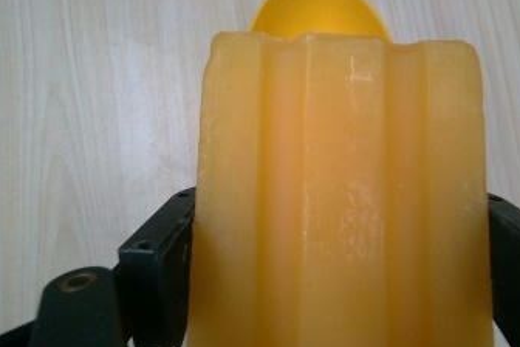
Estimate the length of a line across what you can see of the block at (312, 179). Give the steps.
Real size ≈ 6.6 cm
Opposite edges: (197, 179), (485, 179)
Size in the image = 485 − 197 = 288 px
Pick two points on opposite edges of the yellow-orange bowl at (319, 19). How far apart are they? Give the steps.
Real size ≈ 6.2 cm
Opposite edges: (256, 15), (378, 17)
Size in the image = √((378 − 256)² + (17 − 15)²) = 122 px
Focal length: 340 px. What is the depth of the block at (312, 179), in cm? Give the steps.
Distance from the camera = focal length × real size ÷ size in the image = 340 × 6.6 ÷ 288 = 7.8 cm
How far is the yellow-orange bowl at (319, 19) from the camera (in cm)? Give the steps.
Distance from the camera = focal length × real size ÷ size in the image = 340 × 6.2 ÷ 122 = 17.3 cm
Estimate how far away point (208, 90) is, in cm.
7.9
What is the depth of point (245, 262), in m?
0.074
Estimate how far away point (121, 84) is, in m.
0.209
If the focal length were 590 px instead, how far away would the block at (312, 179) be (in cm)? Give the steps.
Distance from the camera = focal length × real size ÷ size in the image = 590 × 6.6 ÷ 288 = 13.5 cm
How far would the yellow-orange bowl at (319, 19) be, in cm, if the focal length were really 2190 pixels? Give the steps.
Distance from the camera = focal length × real size ÷ size in the image = 2190 × 6.2 ÷ 122 = 111.3 cm
